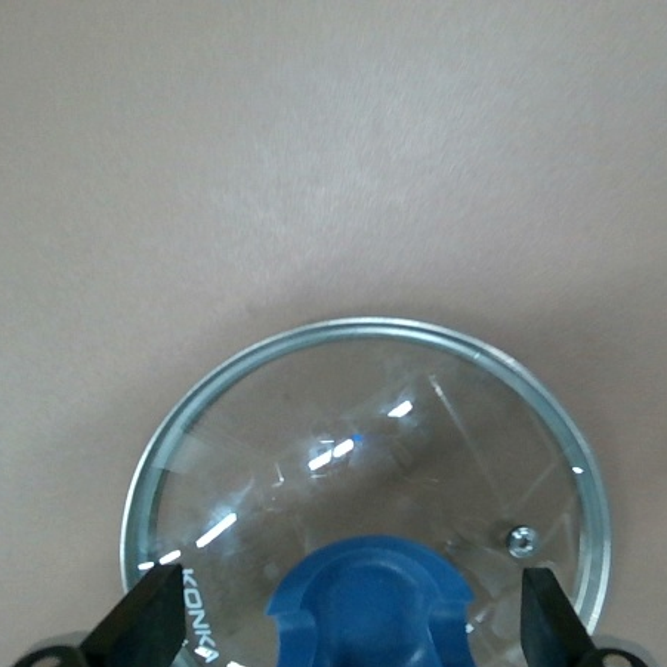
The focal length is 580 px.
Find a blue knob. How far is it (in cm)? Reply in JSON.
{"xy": [366, 629], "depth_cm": 15.6}
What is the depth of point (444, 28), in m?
0.181
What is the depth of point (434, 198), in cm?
18.8
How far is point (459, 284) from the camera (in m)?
0.192
